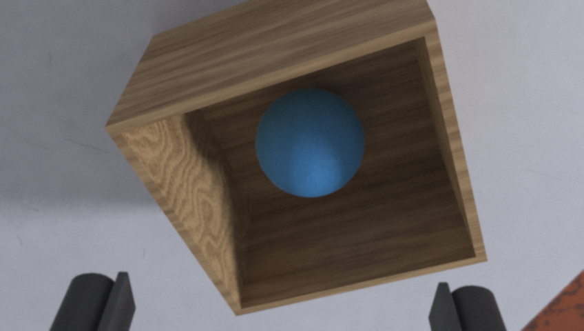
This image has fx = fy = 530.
depth reading for the ball at (x=310, y=142): 6.9 inches
depth reading for the bin at (x=228, y=181): 8.6 inches
depth reading for the point at (x=543, y=294): 11.1 inches
